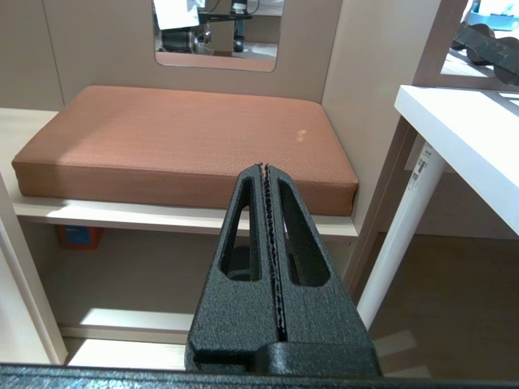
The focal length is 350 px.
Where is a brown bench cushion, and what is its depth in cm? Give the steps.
Location: (151, 146)
Edge pixels: (32, 138), (346, 159)
Apparent size = √((346 − 32)² + (159 − 138)²) = 315 px
Actual size ≈ 66.3 cm
Distance = focal length × actual size / apparent size = 350 × 66.3 / 315 = 73.7 cm
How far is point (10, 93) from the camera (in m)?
1.042
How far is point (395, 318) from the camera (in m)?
1.048
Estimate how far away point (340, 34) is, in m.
0.886
